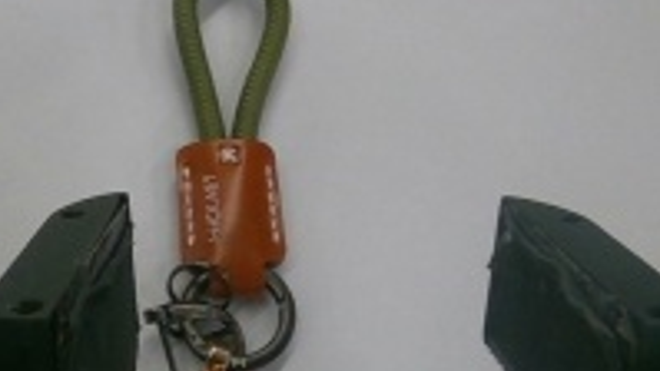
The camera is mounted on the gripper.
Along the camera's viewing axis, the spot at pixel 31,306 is 0.074 metres out.
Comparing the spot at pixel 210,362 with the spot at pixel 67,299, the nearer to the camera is the spot at pixel 67,299.
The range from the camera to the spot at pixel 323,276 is 0.186 metres.
